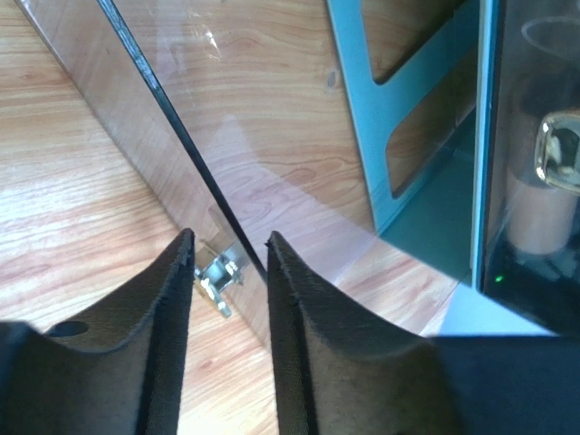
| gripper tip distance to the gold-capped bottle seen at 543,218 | 170 millimetres. |
